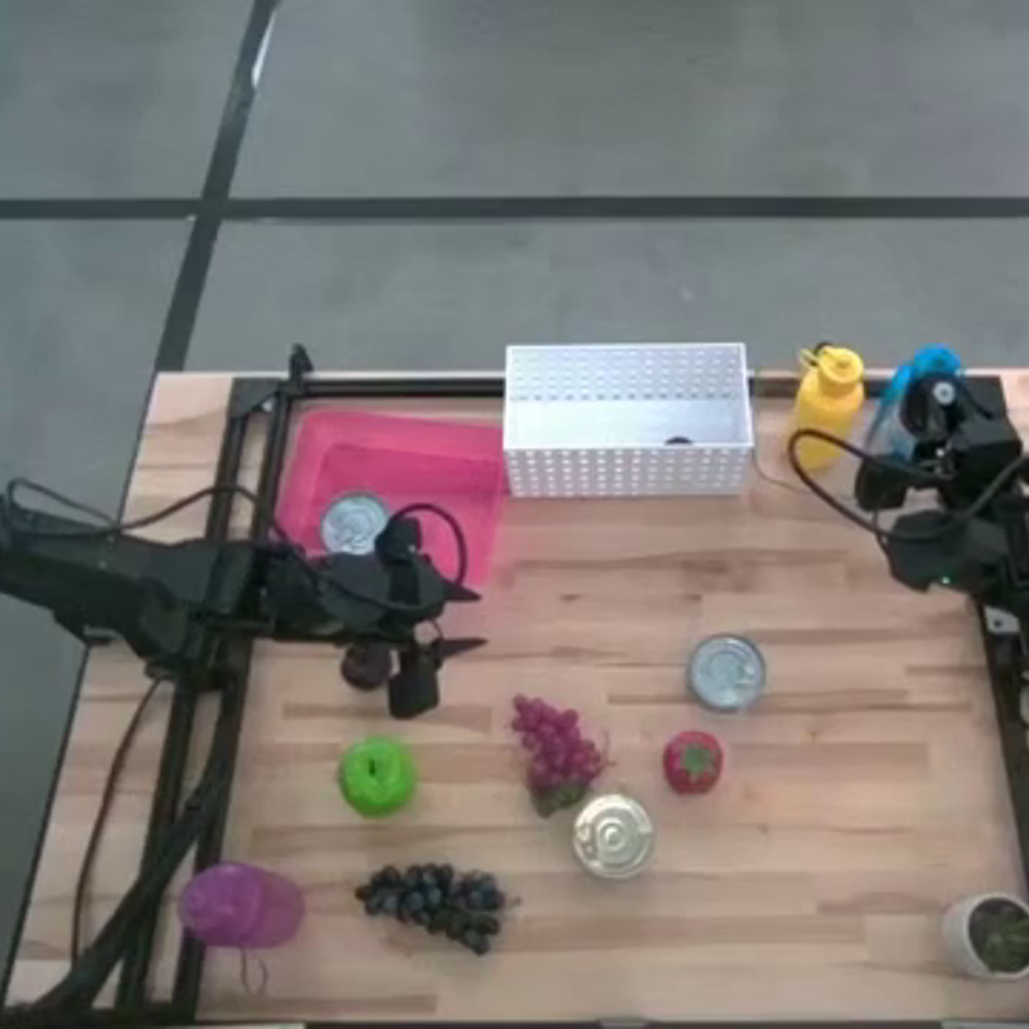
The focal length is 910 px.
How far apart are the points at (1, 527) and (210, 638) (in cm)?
26.2
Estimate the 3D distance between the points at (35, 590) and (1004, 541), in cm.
81.8
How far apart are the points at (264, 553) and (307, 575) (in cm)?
8.8
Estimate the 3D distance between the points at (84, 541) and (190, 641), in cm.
20.7
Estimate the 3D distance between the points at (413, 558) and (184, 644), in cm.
27.4
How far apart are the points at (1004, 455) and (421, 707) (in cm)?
54.0
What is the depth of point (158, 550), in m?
0.744
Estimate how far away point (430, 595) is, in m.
0.800
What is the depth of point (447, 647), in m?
0.867
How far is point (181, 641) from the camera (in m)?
0.894
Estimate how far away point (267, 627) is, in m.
0.742
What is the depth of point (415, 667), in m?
0.822
